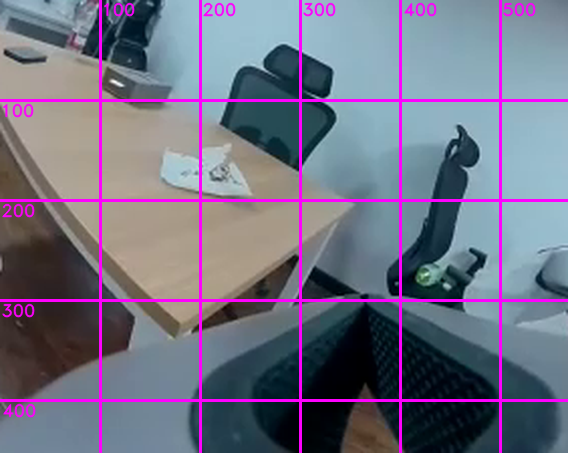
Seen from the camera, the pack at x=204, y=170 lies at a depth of 1.9 ft.
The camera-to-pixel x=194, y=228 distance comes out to 1.5 ft.
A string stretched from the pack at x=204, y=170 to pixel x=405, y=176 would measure 4.4 ft.
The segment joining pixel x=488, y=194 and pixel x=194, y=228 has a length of 5.3 ft.
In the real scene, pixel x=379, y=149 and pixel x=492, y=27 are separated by 3.3 ft, point to point.
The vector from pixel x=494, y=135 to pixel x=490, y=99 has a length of 0.7 ft.
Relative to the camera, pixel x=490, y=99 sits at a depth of 4.3 ft.
